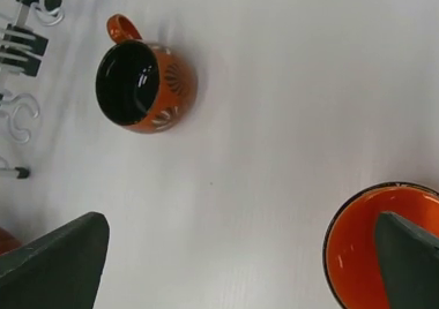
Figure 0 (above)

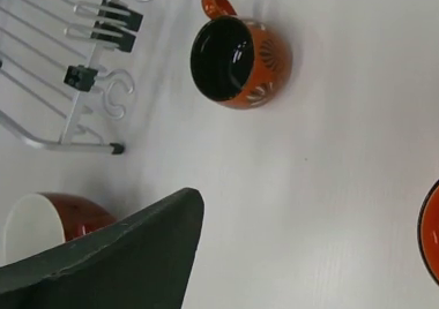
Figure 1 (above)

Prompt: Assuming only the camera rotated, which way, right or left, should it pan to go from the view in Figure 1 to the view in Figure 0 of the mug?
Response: right

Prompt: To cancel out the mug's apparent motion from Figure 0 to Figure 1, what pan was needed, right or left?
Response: right

